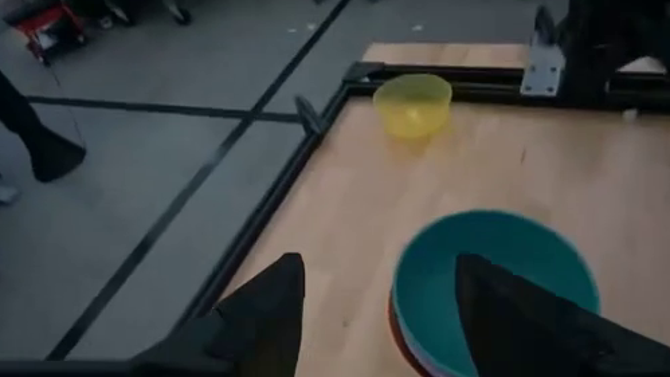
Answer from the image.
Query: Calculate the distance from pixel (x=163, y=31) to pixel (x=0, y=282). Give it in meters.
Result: 2.18 meters
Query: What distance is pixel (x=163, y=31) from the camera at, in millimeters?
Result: 3271 millimeters
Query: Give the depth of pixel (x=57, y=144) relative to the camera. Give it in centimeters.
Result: 221 centimeters
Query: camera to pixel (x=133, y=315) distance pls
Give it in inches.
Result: 58 inches
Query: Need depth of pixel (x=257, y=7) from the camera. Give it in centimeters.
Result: 322 centimeters
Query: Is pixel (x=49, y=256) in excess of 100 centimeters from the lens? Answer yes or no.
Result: Yes
